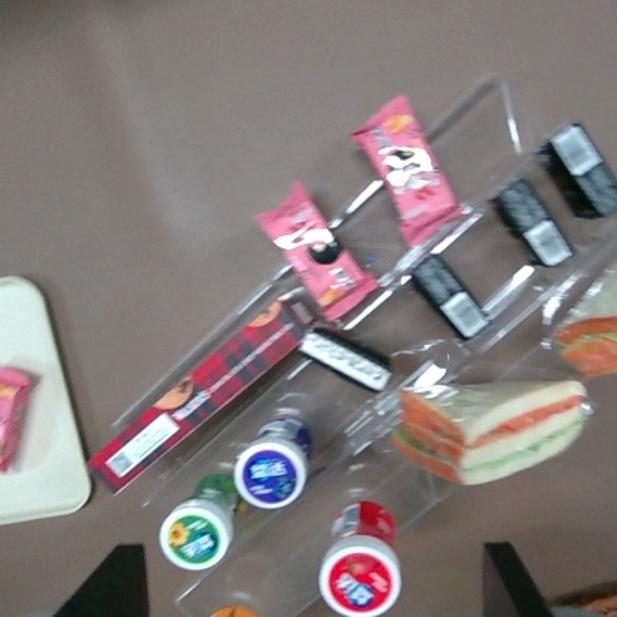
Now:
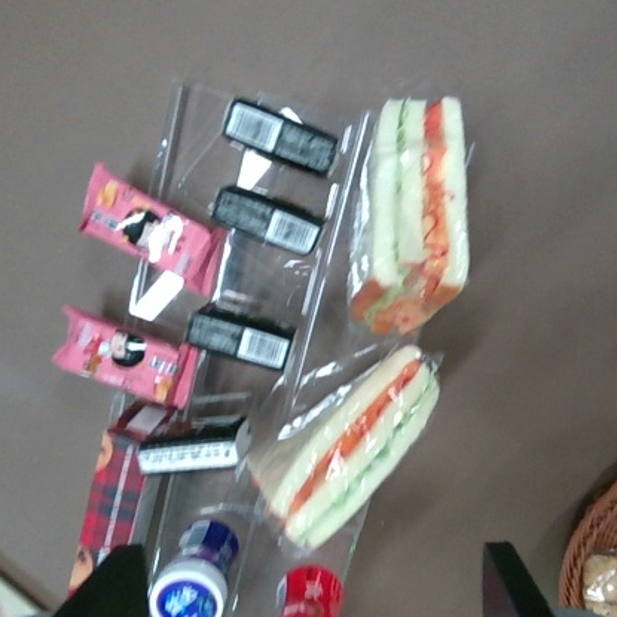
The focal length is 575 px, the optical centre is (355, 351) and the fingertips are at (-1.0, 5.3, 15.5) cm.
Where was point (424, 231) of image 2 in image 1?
out of view
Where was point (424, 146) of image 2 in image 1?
out of view
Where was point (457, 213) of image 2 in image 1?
out of view
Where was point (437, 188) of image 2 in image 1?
out of view
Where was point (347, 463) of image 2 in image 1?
[511, 438]
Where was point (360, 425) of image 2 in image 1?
[529, 417]
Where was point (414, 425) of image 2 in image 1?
[557, 444]
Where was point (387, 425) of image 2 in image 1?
[541, 431]
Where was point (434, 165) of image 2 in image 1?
out of view
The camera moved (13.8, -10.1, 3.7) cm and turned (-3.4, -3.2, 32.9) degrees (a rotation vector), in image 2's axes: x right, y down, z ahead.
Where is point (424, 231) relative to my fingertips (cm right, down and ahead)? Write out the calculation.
Same point in image 1: out of view, so can't triangulate
Estimated depth ≈ 29.6 cm
Right of the camera = (x − centre x) × depth ÷ focal length = (424 − 355) × 29.6 ÷ 575 = 3.6 cm
Down from the camera = (y − centre y) × depth ÷ focal length = (231 − 351) × 29.6 ÷ 575 = -6.2 cm
From the fingertips = (right, down, depth) − fingertips = (3.6, -6.2, 29.6) − (-1.0, 5.3, 15.5) = (4.6, -11.5, 14.1) cm
Between the fingers? no
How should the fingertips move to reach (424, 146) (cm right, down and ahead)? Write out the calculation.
Same point in image 1: out of view, so can't triangulate
Estimated depth ≈ 33.3 cm
Right of the camera = (x − centre x) × depth ÷ focal length = (424 − 355) × 33.3 ÷ 575 = 4.0 cm
Down from the camera = (y − centre y) × depth ÷ focal length = (146 − 351) × 33.3 ÷ 575 = -11.9 cm
From the fingertips = (right, down, depth) − fingertips = (4.0, -11.9, 33.3) − (-1.0, 5.3, 15.5) = (5.0, -17.2, 17.8) cm
Between the fingers? no
